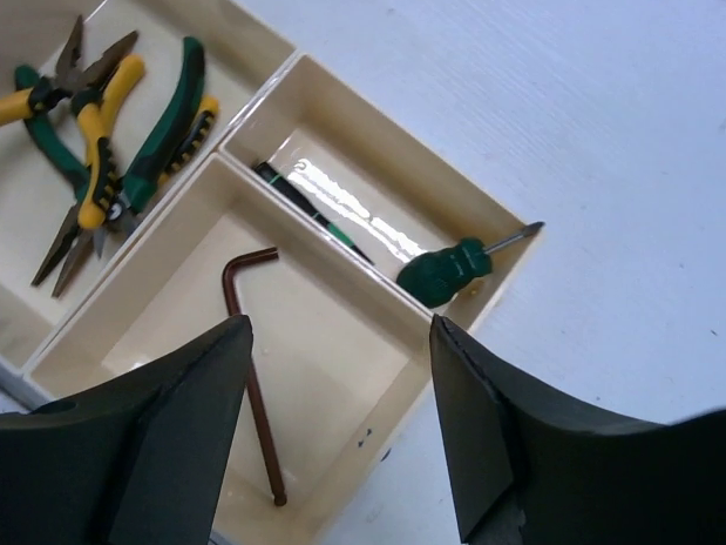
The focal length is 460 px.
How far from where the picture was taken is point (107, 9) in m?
0.319

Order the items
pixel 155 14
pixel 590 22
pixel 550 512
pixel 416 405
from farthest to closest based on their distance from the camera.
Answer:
pixel 590 22 > pixel 155 14 > pixel 416 405 > pixel 550 512

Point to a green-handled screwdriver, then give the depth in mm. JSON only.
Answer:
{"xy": [453, 270], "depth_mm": 266}

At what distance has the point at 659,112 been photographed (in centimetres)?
34.0

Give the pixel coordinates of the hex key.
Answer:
(251, 376)

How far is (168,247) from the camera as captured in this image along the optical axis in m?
0.264

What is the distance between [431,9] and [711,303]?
293 millimetres

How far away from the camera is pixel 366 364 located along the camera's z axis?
302 mm

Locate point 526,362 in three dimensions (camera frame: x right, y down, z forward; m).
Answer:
(0.111, 0.061, 0.313)

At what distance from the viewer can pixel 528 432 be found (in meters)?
0.067

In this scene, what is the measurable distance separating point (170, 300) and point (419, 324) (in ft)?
0.531

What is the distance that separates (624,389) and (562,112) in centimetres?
20.2

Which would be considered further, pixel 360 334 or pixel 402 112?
pixel 402 112

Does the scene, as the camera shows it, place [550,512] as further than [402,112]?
No

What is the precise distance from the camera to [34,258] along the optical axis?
29.5 cm

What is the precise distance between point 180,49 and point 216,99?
5.1 centimetres

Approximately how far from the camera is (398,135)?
0.856ft

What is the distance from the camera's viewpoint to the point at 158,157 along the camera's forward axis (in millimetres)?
278

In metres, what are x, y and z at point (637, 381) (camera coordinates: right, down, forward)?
(0.190, 0.075, 0.316)
